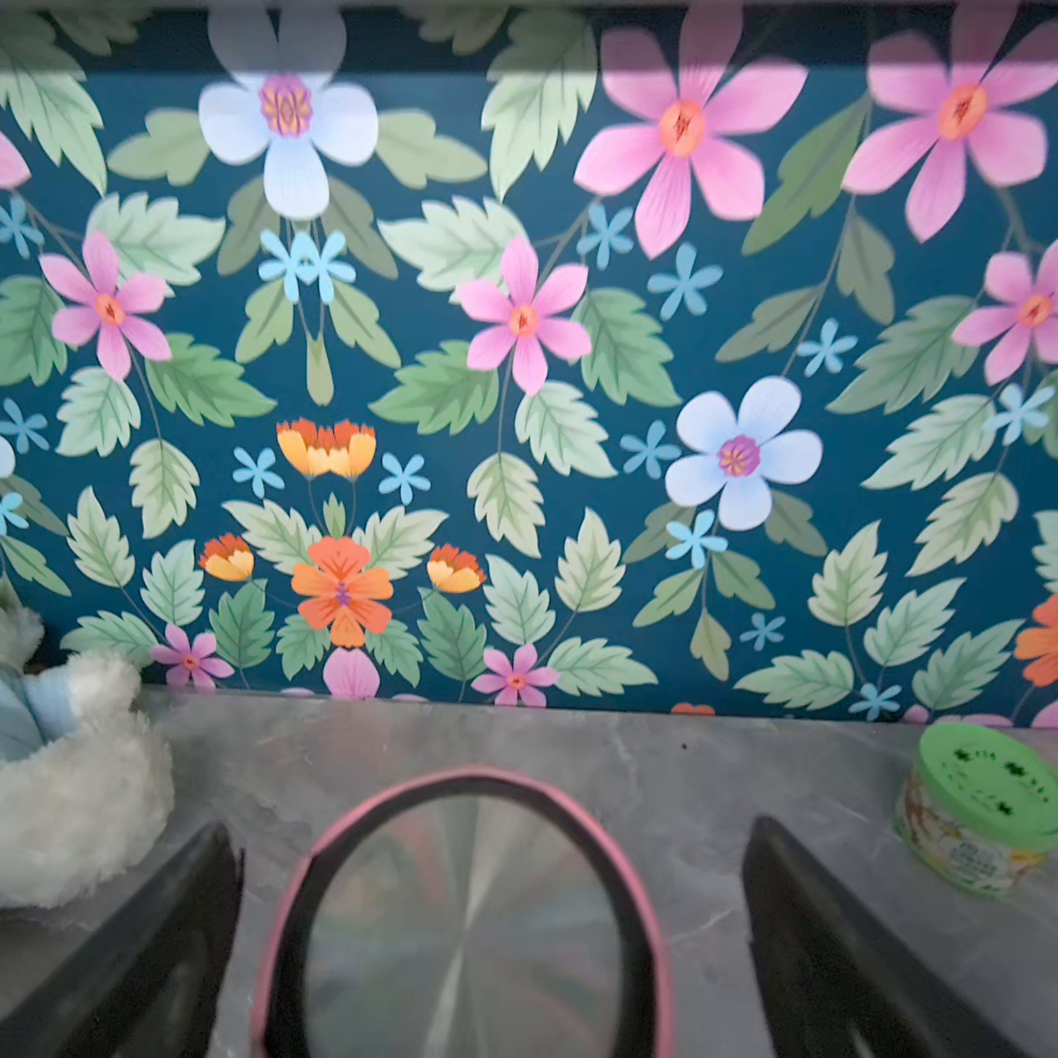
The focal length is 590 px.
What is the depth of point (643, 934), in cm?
9.3
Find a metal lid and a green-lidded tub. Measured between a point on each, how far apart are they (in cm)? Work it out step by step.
Metal lid: pixel (465, 923), depth ≈ 9.1 cm
Green-lidded tub: pixel (980, 817), depth ≈ 29.9 cm
Offset in the image plane ≈ 27.0 cm
Depth offset = 29.9 − 9.1 = 20.8 cm
Total distance = √(offset in the image plane² + depth offset²) = √(27.0² + 20.8²) = 34.1 cm
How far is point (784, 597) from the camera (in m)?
0.383
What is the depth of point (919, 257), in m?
0.289
